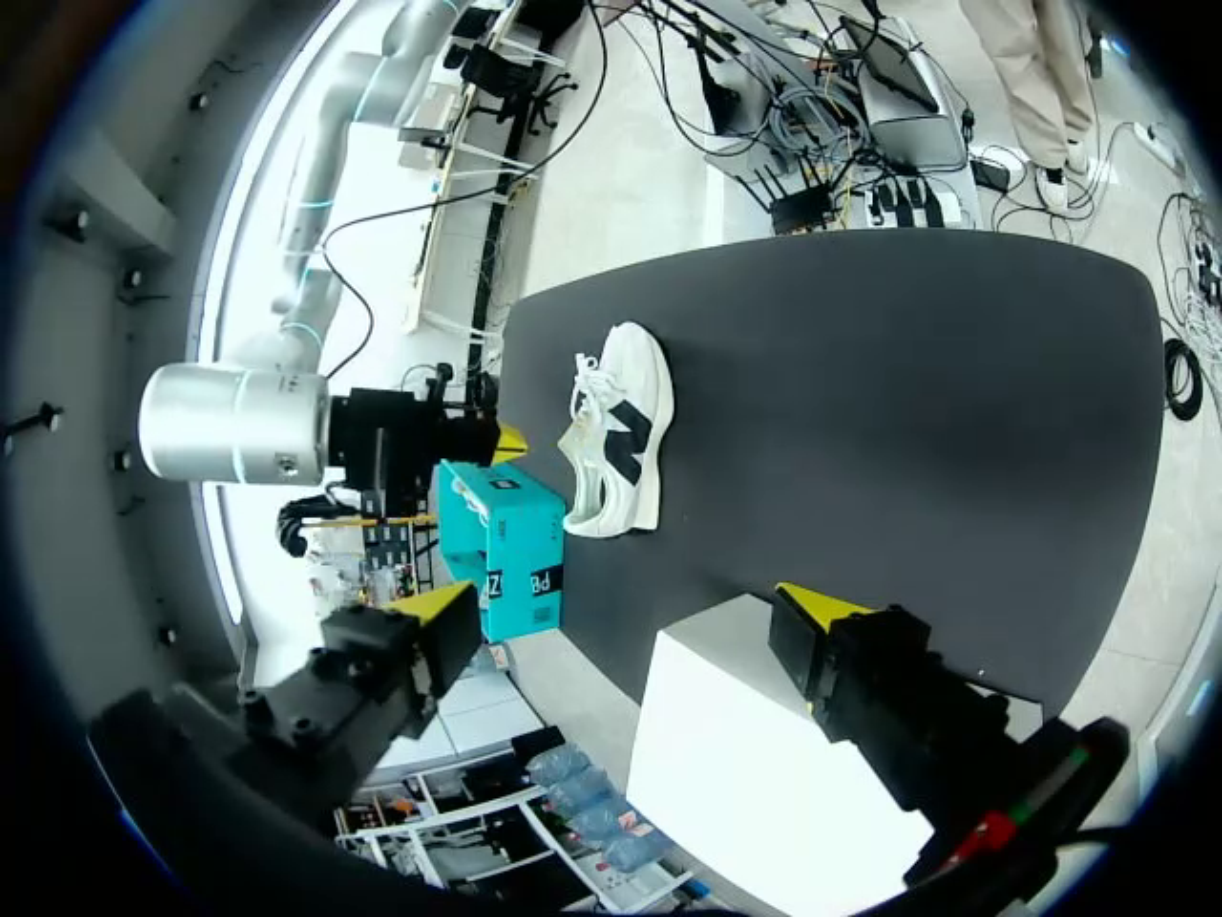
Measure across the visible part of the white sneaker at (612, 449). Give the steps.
Actual size ≈ 28.4 cm
Edges: (600, 536), (630, 323)
Size in the image = √((630 - 600)² + (536 - 323)²) = 215 px
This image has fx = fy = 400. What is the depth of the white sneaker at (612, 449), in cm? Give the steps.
Depth = focal length · actual size / size in the image = 400 · 28.4 / 215 = 52.8 cm
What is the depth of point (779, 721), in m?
0.231
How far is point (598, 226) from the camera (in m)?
2.019
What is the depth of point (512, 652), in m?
3.036
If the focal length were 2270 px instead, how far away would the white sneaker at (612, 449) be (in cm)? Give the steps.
Depth = focal length · actual size / size in the image = 2270 · 28.4 / 215 = 299.9 cm
